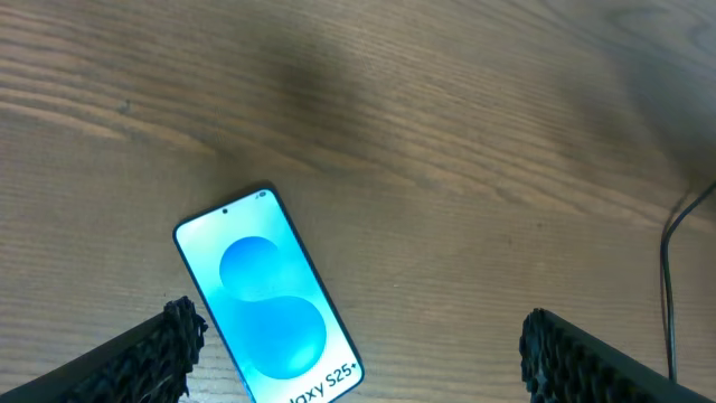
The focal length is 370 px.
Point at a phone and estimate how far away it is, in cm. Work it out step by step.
Pixel: (289, 345)
Edges: (218, 330), (320, 279)
Size in the image = sqrt((320 - 218)^2 + (330 - 279)^2) = 114 px
Real size: about 7.6 cm
Distance from the camera = focal length * real size / size in the image = 370 * 7.6 / 114 = 24.7 cm
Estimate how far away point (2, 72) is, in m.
0.240
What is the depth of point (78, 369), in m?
0.064
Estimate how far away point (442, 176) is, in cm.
32.0
